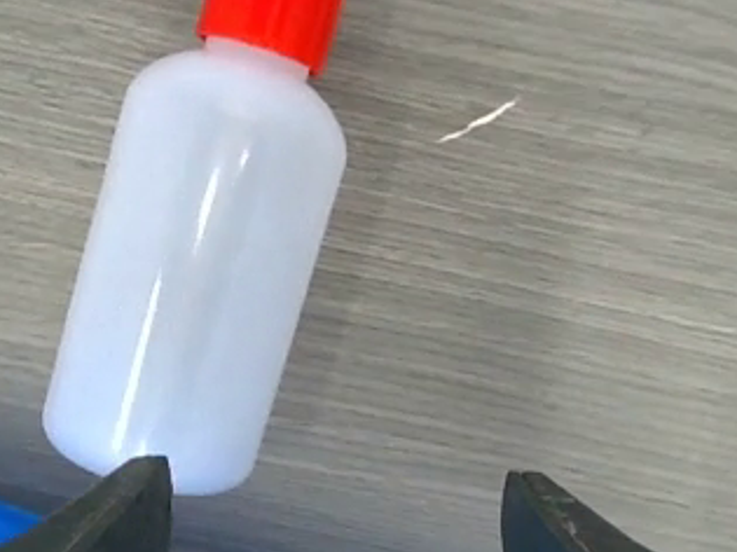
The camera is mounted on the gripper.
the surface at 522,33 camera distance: 11 inches
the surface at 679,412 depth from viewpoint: 11 inches
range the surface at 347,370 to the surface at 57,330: 4 inches
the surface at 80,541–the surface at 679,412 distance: 8 inches
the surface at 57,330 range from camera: 11 inches
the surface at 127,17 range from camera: 11 inches
